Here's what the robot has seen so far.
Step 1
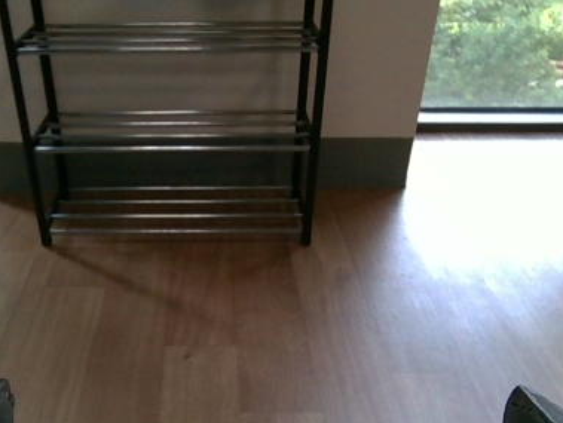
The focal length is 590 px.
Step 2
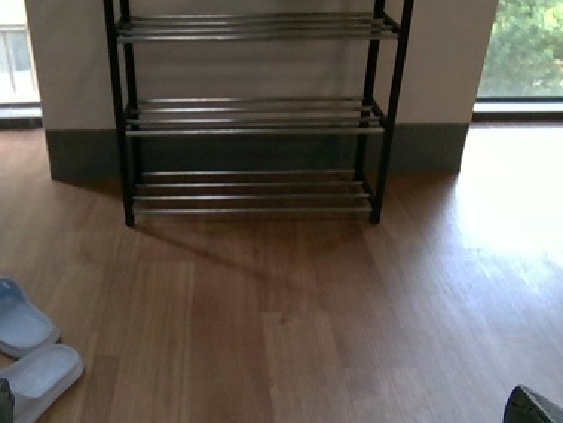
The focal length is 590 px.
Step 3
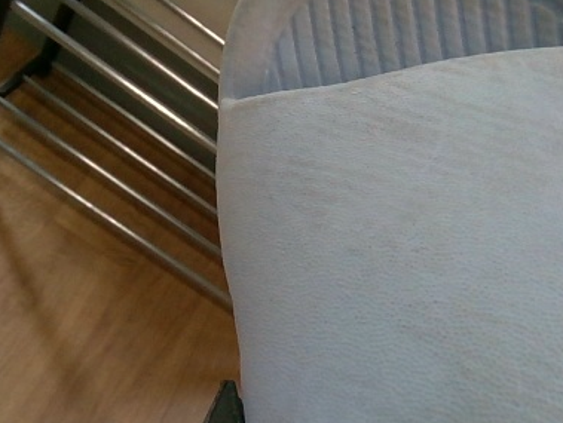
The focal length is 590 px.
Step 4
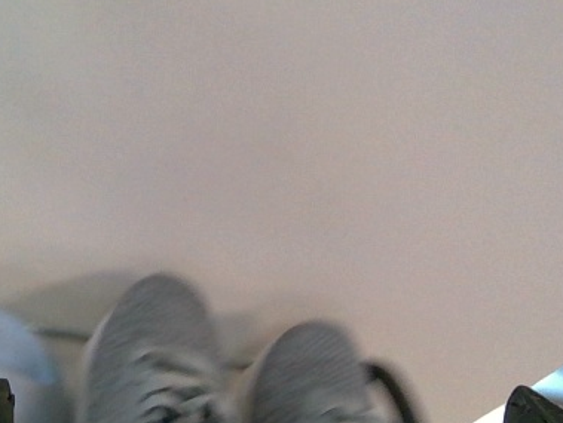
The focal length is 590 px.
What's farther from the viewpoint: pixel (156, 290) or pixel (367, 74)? pixel (156, 290)
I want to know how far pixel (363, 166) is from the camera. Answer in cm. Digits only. 34.4
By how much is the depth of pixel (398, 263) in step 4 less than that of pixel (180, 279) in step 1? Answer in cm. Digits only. 59.8
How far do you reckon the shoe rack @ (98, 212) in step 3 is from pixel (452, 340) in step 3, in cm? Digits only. 63.8
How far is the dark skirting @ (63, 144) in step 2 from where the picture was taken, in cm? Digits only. 130.7
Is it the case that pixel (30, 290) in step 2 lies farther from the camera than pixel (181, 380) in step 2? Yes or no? Yes.
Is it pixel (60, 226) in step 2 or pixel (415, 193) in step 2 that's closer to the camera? pixel (60, 226) in step 2
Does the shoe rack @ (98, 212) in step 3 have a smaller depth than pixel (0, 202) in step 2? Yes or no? Yes.
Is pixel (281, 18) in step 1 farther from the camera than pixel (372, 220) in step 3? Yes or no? Yes.
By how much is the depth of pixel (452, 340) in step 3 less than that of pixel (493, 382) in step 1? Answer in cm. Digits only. 75.6
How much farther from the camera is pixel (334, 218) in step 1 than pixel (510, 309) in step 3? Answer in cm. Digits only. 115.2
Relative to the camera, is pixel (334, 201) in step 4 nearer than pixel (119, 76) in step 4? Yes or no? No.
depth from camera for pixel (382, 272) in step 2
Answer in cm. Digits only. 107.9
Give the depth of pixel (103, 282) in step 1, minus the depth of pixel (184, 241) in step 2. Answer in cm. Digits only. -16.7
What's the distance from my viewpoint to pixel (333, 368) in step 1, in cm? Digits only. 82.6
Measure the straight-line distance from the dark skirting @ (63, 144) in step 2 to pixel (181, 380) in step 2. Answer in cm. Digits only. 73.2
